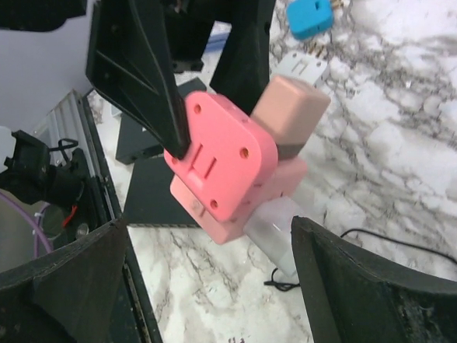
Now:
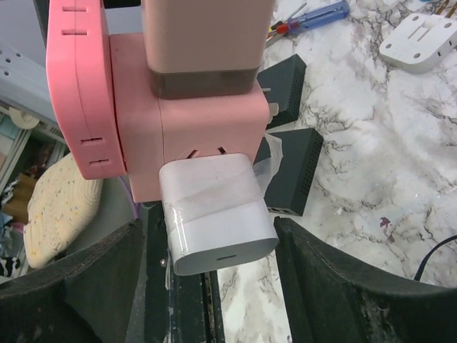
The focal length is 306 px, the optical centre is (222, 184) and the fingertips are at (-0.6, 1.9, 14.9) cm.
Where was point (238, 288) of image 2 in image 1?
[173, 306]
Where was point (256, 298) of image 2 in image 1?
[193, 311]
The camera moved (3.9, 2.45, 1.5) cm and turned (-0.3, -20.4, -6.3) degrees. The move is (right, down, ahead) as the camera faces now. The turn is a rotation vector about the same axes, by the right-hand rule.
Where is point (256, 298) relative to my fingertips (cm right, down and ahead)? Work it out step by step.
Match in image 1: (193, 311)
Lens distortion: small
Corrected for the turn = (193, 311) rotated by (0.3, 20.4, 6.3) degrees = (289, 314)
Shift in x = 289 - 256 = 33 px
Pixels from centre = 289 - 222 = 67 px
Depth = (focal length * move right - pixels from centre * move ahead) / shift = (306 * 3.9 - 67 * 1.5) / 33 = (1193.4 - 100.5) / 33 = 1092.9 / 33 = 33.1 cm
Right of the camera = (x - centre x) * depth / focal length = (256 - 222) * 33.1 / 306 = 3.7 cm
Down from the camera = (y - centre y) * depth / focal length = (298 - 184) * 33.1 / 306 = 12.3 cm
From the fingertips = (right, down, depth) - fingertips = (3.7, 12.3, 33.1) - (-0.6, 1.9, 14.9) = (4.3, 10.4, 18.2) cm
If I closed now, would that point be between the fingertips? no
